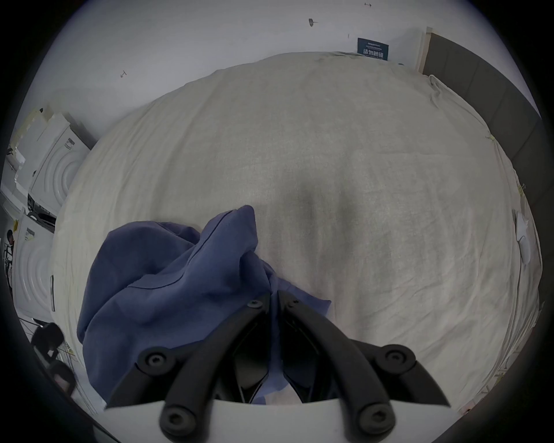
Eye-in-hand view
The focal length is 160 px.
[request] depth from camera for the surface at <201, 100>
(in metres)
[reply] Approximately 0.321 metres.
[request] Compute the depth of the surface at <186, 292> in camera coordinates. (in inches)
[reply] About 4.0 inches.
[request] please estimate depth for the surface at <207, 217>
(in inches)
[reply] 6.7 inches from the camera.
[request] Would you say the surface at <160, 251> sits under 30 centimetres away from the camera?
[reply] Yes.
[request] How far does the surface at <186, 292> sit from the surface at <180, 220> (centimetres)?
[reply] roughly 10.2 centimetres
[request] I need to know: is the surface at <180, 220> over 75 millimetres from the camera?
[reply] Yes.
